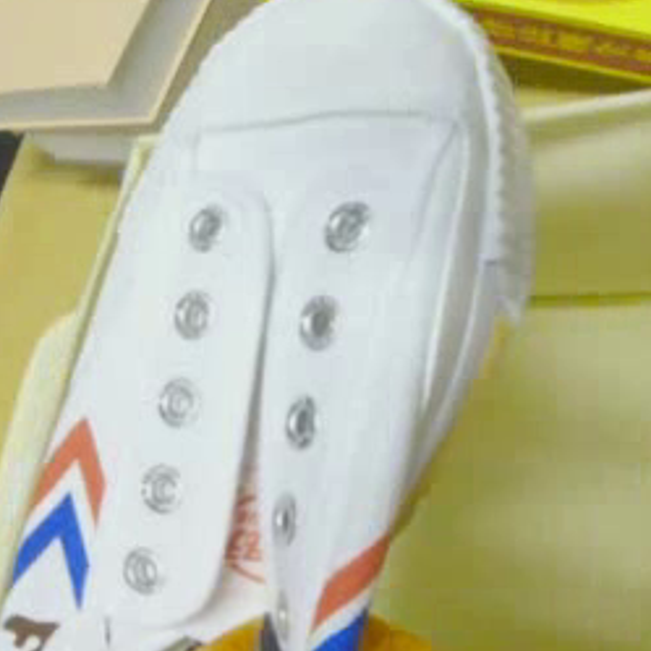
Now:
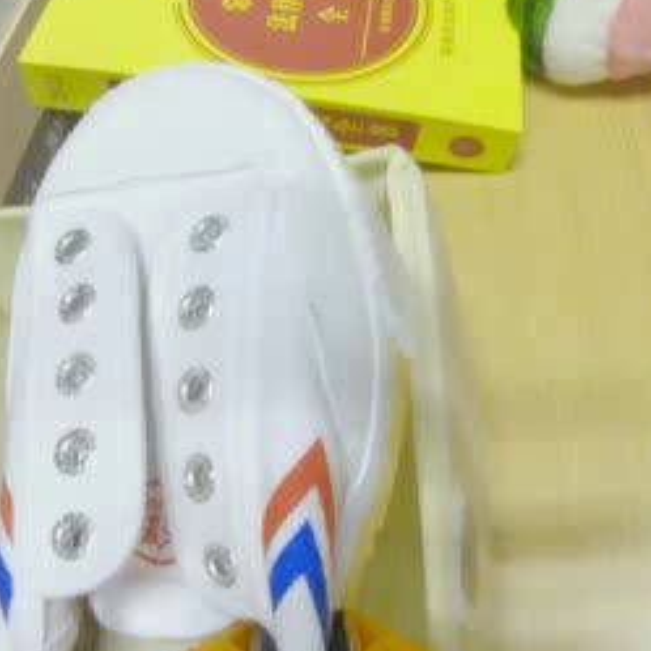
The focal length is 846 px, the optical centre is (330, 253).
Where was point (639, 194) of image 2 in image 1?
out of view
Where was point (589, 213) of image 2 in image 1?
out of view
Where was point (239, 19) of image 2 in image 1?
out of view
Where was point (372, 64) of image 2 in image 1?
out of view
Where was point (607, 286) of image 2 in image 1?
out of view
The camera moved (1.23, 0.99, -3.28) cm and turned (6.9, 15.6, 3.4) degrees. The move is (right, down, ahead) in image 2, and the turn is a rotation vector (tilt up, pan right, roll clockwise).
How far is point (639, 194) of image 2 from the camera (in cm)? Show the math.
In image 1: out of view, so can't triangulate
Estimated depth ~ 41.8 cm
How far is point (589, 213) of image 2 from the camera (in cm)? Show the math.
In image 1: out of view, so can't triangulate
Estimated depth ~ 41.9 cm
